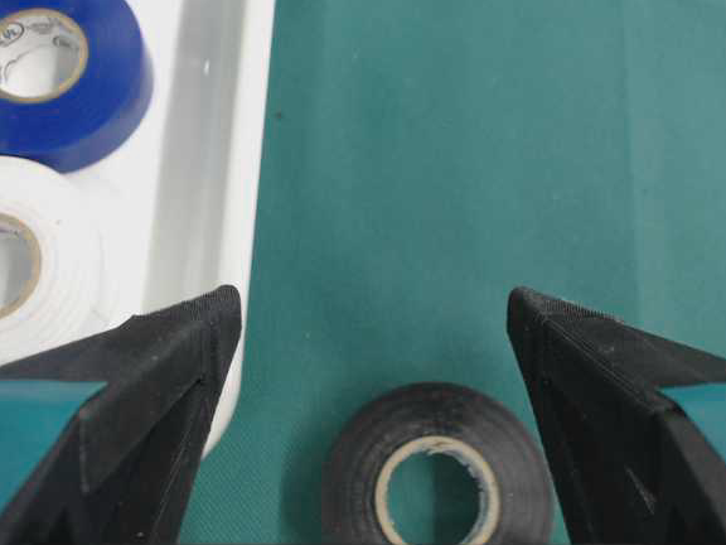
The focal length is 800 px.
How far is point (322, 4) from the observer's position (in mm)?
306

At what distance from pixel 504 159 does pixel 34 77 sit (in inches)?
6.76

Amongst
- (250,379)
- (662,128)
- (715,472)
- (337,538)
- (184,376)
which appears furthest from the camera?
(662,128)

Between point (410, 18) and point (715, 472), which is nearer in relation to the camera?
point (715, 472)

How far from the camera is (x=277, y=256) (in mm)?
274

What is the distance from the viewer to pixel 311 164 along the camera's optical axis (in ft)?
0.936

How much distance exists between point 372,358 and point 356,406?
0.055 feet

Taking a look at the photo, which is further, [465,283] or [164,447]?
[465,283]

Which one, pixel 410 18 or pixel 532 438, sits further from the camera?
pixel 410 18

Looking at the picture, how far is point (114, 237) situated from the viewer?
271 mm

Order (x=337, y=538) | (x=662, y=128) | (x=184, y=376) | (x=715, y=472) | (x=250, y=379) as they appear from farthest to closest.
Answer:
(x=662, y=128) > (x=250, y=379) > (x=337, y=538) > (x=184, y=376) > (x=715, y=472)

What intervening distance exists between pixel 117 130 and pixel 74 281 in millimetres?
58

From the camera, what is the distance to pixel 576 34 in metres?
0.307

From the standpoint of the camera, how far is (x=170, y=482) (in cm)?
13.2

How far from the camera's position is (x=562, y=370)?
127 millimetres

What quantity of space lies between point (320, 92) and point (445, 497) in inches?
5.86

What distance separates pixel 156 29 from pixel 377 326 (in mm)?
139

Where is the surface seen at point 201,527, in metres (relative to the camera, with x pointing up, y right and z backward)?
(-0.079, -0.050, -0.245)

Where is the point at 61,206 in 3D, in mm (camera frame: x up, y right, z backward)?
(21, -96, -254)

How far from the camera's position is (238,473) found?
25.1cm

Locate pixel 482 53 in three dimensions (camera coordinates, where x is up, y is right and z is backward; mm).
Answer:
(82, 45, -302)

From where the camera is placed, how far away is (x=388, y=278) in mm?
274

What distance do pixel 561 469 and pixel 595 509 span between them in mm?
10
